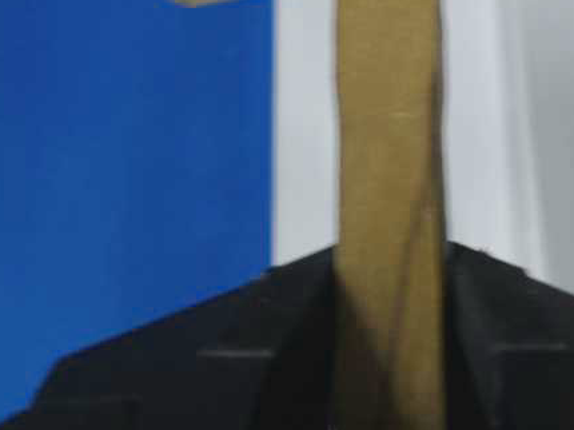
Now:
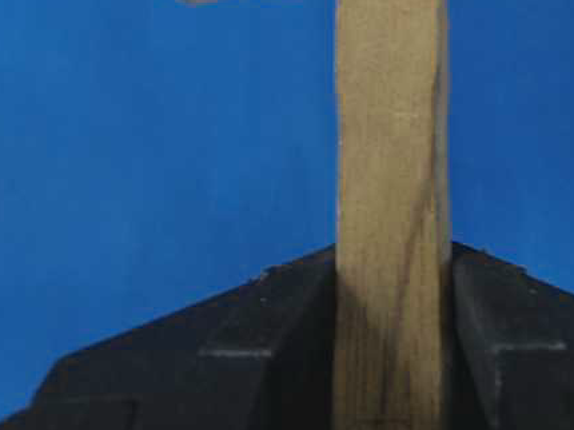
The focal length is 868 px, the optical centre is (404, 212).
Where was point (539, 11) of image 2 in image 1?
[162, 23]
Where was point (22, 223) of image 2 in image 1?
out of view
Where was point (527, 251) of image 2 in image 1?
[114, 250]
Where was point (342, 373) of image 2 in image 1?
moved
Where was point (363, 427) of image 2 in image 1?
moved
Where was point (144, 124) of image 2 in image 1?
out of view
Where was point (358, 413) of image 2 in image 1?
moved
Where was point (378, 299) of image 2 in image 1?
moved
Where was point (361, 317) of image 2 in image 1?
moved
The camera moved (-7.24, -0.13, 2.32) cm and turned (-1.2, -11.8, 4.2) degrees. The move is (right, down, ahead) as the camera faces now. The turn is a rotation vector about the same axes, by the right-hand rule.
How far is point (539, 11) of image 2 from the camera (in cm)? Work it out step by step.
Same point in image 1: (162, 23)
Lens distortion: small
Corrected for the turn = (162, 23) rotated by (1.2, 11.8, -4.2) degrees = (333, 22)
Disparity in x = 333 - 539 = -206 px
Pixels from centre = 333 - 404 = -71 px
Depth = (focal length * move right - pixels from centre * move ahead) / disparity = (868 * (-7.24) - (-71) * 2.32) / (-206) = (-6284.32 - (-164.72)) / (-206) = -6119.6 / (-206) = 29.7 cm
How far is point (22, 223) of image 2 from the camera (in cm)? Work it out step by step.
Same point in image 1: out of view, so can't triangulate
Depth: about 30.6 cm
